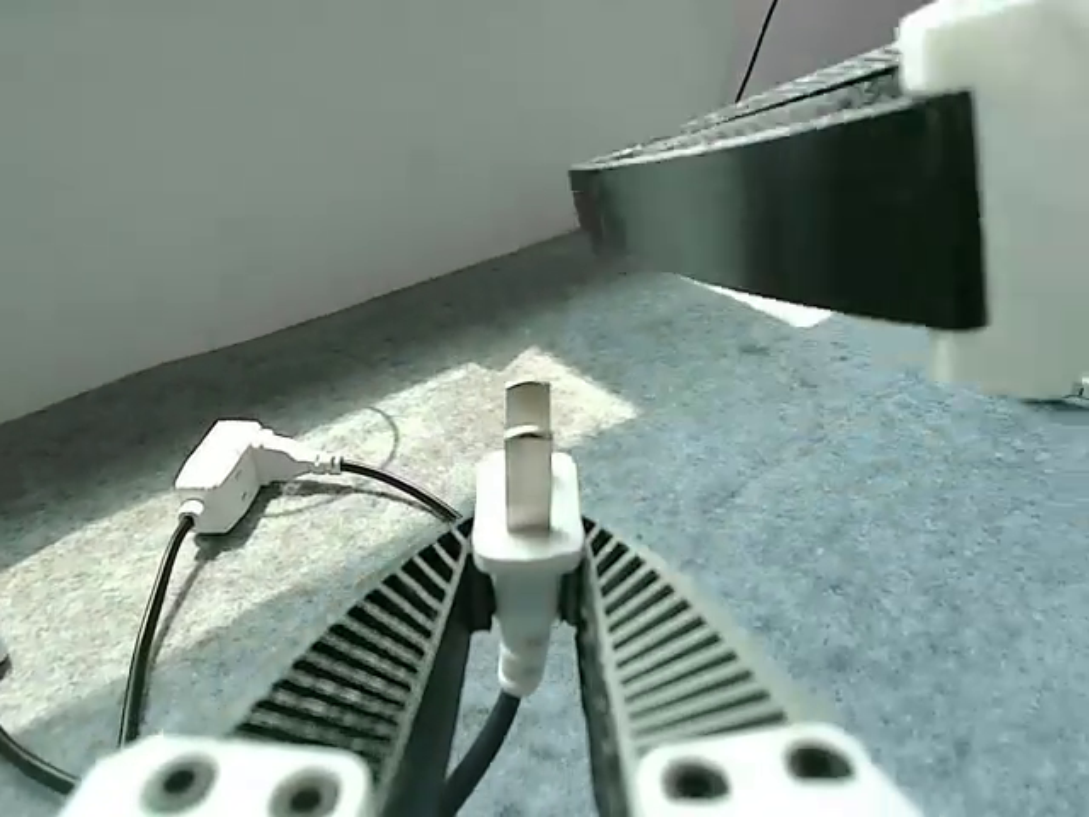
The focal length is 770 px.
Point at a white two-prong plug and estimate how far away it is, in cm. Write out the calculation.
Position in the image: (530, 494)
Endpoints: (472, 539), (582, 539)
Size in the image = 582 - 472 = 110 px
Actual size ≈ 1.7 cm
Distance = focal length × actual size / size in the image = 770 × 1.7 / 110 = 11.9 cm
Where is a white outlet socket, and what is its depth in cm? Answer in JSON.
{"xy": [223, 479], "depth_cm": 31.2}
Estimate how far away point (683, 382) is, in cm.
40.6
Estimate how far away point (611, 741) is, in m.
0.083
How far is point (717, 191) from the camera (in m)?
0.087
